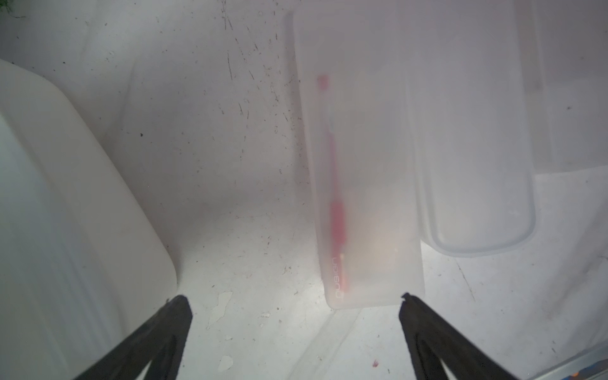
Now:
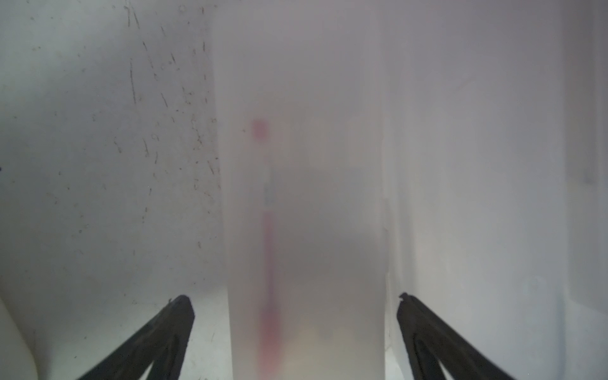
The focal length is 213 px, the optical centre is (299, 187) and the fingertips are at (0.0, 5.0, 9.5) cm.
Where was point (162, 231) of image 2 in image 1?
[254, 164]
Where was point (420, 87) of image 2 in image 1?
[425, 43]
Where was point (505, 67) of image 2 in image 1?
[481, 25]
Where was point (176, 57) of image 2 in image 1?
[258, 46]
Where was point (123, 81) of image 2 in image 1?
[223, 66]
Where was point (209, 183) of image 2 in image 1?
[285, 128]
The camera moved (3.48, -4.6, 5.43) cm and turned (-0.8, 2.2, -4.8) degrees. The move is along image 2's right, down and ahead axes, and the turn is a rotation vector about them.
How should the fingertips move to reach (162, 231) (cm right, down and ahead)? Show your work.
Same point in image 1: (254, 164)
Lens distortion: small
Corrected for the turn = (254, 164) rotated by (0.8, -2.2, 4.8) degrees = (248, 157)
Disparity in x = 248 - 162 = 86 px
Pixels from centre = 248 - 299 = -51 px
Depth = (focal length * move right - pixels from centre * move ahead) / disparity = (213 * 3.48 - (-51) * 5.43) / 86 = (741.24 - (-276.93)) / 86 = 1018.17 / 86 = 11.8 cm
Right of the camera: about -7.5 cm
Down from the camera: about 2.3 cm
From the fingertips = (right, down, depth) - fingertips = (-7.5, 2.3, 11.8) - (0.0, 5.0, 9.5) = (-7.5, -2.7, 2.3) cm
Between the fingers? no
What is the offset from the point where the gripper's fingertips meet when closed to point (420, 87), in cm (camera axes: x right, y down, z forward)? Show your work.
Same point in image 1: (425, 43)
Lens distortion: small, but non-square pixels can throw off triangulation
Estimated depth: about 10.5 cm
Right of the camera: about 6.0 cm
Down from the camera: about -4.6 cm
From the fingertips = (right, down, depth) - fingertips = (6.0, -4.6, 10.5) - (0.0, 5.0, 9.5) = (6.0, -9.6, 1.0) cm
Between the fingers? no
